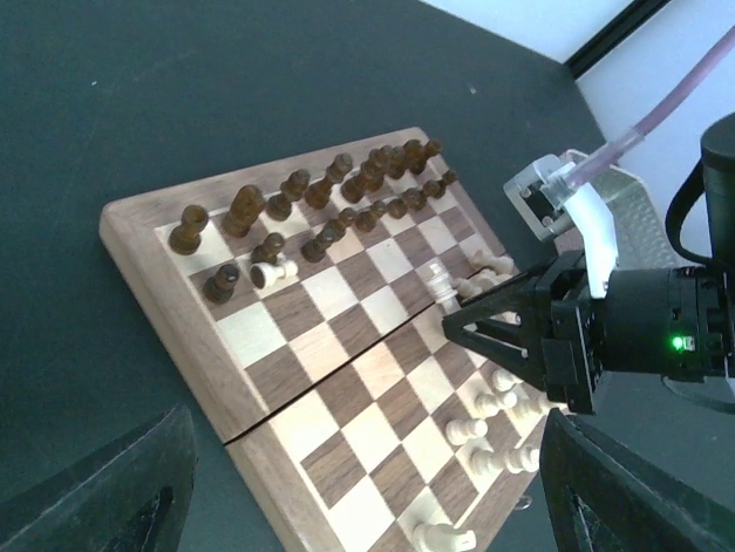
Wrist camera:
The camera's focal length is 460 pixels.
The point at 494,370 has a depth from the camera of 34.8cm.
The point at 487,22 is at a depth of 71.4cm.
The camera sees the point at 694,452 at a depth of 49.5cm.
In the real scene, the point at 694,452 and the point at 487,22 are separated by 65.1cm, point to point.
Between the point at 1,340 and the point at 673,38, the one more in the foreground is the point at 1,340.
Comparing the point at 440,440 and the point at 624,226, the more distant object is the point at 624,226.
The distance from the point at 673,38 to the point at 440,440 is 77.6cm.
